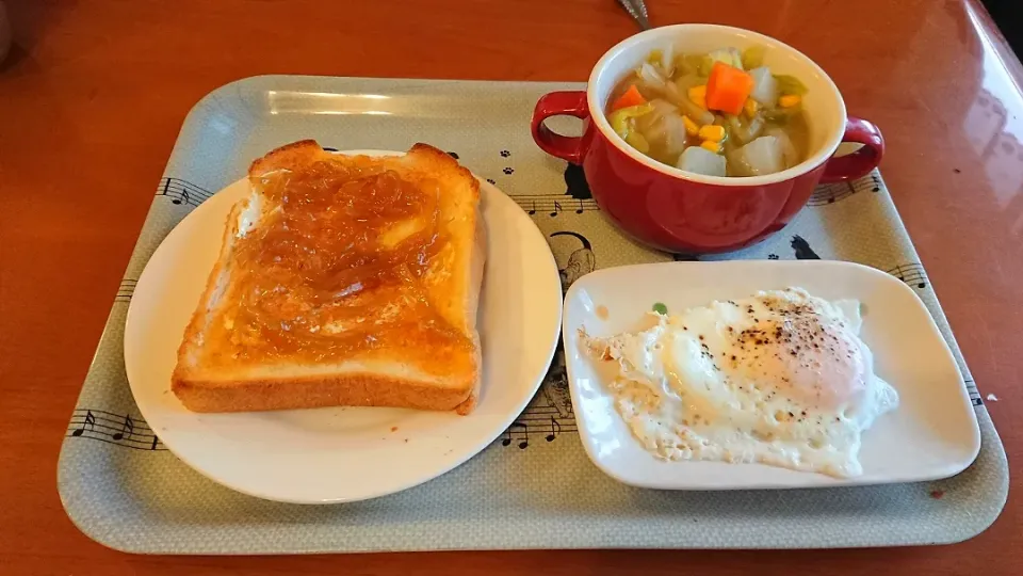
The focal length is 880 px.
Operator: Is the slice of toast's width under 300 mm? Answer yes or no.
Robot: Yes.
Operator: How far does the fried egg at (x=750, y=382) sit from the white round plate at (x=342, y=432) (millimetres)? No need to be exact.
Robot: 174 mm.
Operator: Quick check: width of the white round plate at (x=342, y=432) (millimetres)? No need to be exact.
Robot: 177 mm.
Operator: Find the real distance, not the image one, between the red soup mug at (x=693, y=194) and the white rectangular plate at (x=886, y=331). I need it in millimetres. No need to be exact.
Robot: 113 mm.
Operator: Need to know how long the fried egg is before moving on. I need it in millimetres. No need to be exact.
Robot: 135 mm.
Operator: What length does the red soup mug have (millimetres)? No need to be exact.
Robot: 156 mm.
